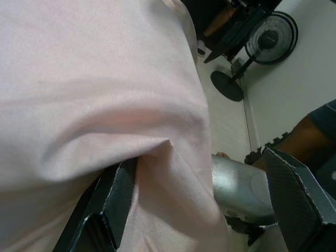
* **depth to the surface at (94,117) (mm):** 71
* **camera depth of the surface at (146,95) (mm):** 85
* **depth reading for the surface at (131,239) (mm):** 97
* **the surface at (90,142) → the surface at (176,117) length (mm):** 42
